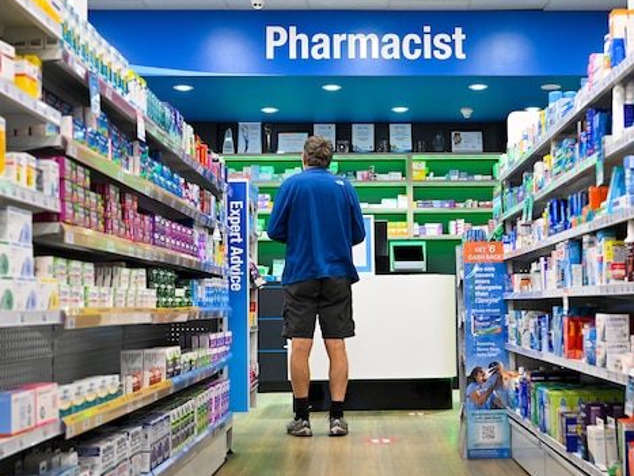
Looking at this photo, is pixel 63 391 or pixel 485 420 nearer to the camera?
pixel 63 391

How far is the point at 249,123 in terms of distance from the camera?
37.9 feet

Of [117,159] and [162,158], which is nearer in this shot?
[117,159]

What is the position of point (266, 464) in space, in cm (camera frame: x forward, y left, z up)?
(526, 32, -146)

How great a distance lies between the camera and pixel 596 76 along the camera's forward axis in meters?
3.85

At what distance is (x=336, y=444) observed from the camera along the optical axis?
232 inches

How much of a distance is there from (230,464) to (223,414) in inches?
13.0

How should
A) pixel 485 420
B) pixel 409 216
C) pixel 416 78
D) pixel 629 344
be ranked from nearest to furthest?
1. pixel 629 344
2. pixel 485 420
3. pixel 416 78
4. pixel 409 216

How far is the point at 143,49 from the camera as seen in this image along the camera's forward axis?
895cm

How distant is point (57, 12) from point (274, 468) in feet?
10.4

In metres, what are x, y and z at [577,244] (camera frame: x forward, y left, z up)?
(4.23, -1.40, -0.03)

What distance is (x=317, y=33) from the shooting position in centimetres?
879

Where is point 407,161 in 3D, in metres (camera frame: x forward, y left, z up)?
(11.49, -1.30, 1.09)

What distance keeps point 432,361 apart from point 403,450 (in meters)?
2.11

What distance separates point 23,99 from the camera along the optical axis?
2575 mm

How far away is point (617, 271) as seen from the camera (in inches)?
132

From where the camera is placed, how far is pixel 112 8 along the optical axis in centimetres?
894

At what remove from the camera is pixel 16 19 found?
285 cm

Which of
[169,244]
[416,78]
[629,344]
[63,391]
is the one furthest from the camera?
[416,78]

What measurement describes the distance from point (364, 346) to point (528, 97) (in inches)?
161

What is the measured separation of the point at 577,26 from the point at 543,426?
5.61m

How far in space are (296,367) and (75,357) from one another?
260 centimetres

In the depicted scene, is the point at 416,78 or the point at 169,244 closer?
the point at 169,244
